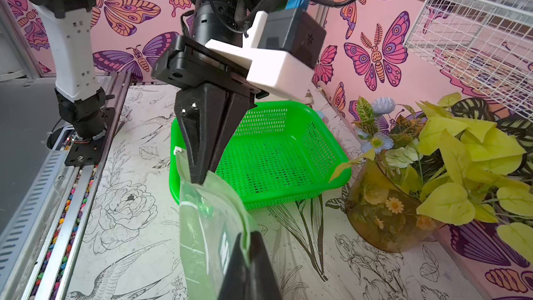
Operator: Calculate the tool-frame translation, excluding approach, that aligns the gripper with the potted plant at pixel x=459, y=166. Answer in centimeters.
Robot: right by 26.1, down by 7.7
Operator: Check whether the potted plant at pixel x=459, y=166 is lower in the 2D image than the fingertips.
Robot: no
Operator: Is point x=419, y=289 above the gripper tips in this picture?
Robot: no
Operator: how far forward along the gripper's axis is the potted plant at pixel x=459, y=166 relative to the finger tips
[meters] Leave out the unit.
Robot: 0.156
